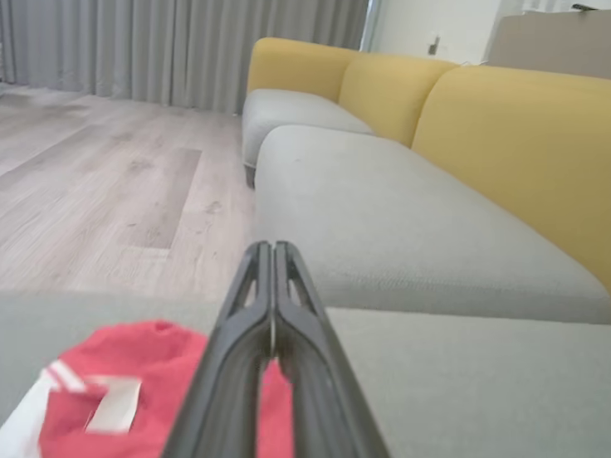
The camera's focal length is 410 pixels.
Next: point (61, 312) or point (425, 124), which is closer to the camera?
point (61, 312)
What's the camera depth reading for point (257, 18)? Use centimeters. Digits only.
321
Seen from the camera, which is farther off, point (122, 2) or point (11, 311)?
point (122, 2)
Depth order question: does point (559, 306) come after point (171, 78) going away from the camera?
nope
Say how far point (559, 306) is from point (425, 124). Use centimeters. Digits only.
104
